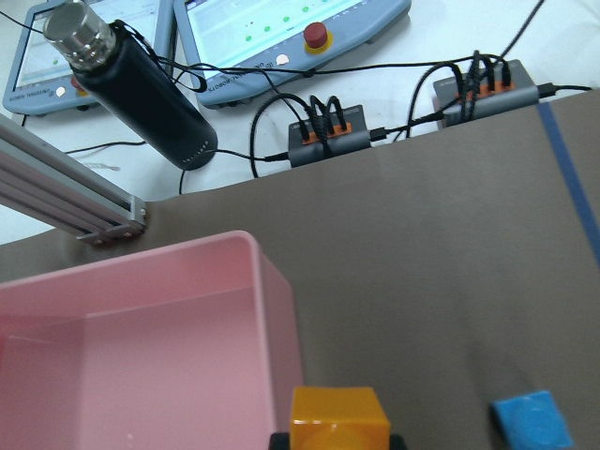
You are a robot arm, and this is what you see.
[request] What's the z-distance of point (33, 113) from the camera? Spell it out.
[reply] Twenty-seven inches
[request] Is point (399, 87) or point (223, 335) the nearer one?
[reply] Point (223, 335)
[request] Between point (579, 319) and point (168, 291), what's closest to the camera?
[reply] Point (579, 319)
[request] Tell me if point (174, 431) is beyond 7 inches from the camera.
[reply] Yes
